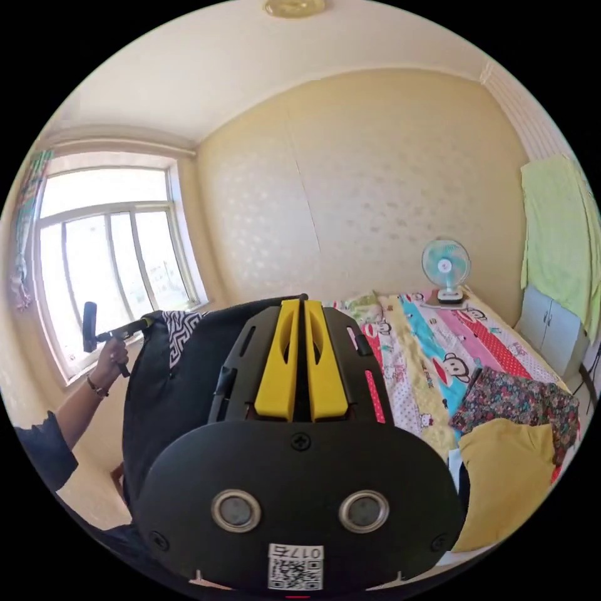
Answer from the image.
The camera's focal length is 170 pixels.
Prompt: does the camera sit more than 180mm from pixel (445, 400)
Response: Yes.

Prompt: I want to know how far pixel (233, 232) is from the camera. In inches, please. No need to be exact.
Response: Around 73in.

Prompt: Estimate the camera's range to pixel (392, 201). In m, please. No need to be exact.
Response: Around 1.16m.

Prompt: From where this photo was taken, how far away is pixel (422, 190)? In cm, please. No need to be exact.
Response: Around 102cm.

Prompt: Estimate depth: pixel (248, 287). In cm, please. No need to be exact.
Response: Around 204cm.

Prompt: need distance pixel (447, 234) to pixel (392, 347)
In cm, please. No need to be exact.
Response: Around 112cm.

